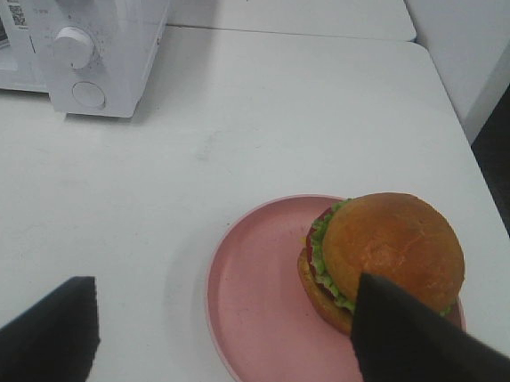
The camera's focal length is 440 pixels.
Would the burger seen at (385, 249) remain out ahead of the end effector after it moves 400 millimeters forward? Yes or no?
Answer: No.
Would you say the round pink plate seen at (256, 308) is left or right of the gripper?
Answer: right
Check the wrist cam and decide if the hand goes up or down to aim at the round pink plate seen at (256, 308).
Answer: down
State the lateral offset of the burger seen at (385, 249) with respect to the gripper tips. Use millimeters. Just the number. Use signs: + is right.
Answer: +113
